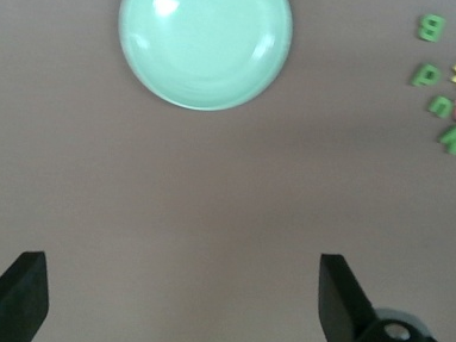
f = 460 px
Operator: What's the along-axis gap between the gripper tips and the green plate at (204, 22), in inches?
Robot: It's 16.5 inches.
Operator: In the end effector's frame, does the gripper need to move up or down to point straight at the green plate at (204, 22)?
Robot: You'd move up.
